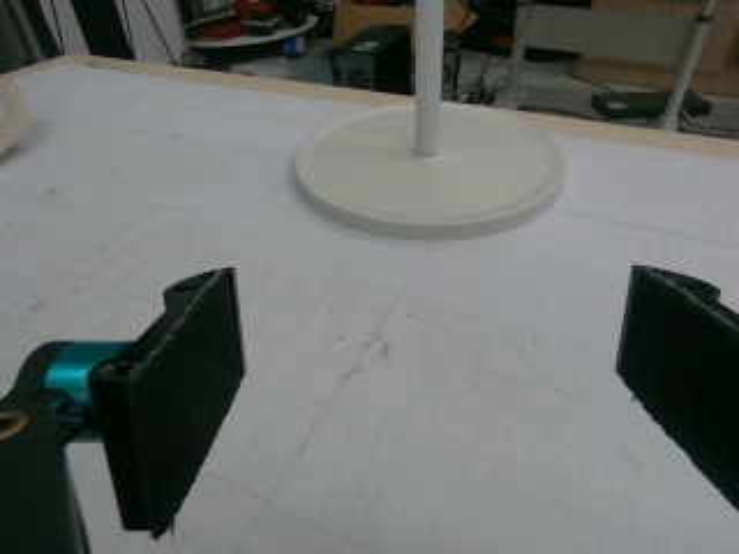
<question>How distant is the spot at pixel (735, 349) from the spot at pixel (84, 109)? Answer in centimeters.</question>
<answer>Approx. 60.4 cm.</answer>
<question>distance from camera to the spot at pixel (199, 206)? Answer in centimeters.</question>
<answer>Approx. 36.0 cm.</answer>
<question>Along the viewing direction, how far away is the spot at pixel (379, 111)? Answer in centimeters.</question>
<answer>Approx. 45.7 cm.</answer>
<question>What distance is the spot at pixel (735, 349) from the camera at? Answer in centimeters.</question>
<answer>Approx. 7.1 cm.</answer>
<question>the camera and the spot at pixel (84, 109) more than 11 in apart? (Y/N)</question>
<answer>Y.</answer>
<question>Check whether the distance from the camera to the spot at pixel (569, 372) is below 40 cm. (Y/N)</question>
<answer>Y.</answer>
